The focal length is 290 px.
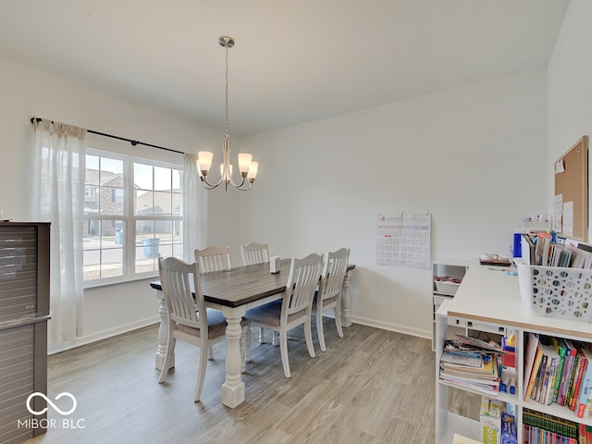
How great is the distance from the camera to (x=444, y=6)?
185 cm

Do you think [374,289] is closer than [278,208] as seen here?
Yes

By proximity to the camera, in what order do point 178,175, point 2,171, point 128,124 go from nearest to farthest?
point 2,171 → point 128,124 → point 178,175

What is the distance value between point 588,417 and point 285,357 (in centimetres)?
178

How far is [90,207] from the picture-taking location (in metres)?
3.04

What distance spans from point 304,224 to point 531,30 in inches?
113

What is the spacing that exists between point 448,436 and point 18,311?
2343 millimetres

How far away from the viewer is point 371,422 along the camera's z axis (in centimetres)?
185

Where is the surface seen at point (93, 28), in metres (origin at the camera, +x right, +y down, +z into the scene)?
(-1.43, -1.37, 2.07)

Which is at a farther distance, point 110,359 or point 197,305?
point 110,359

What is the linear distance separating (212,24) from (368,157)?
2166mm

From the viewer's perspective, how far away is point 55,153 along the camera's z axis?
2.67 meters

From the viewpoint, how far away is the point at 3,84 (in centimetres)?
245

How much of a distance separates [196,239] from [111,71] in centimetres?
204

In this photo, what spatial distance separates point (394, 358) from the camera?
269cm

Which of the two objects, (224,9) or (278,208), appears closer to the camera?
(224,9)

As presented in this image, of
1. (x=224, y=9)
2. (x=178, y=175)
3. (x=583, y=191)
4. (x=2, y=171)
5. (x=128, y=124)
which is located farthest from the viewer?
(x=178, y=175)

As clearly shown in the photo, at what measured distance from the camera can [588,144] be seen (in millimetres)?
1475

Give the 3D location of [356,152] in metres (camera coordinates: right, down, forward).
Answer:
(0.75, -0.86, 3.61)

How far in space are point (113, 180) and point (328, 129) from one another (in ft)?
8.62

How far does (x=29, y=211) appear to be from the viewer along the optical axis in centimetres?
258

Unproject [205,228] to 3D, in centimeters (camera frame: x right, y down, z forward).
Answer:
(-124, 10, 402)

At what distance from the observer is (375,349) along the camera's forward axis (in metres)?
2.88
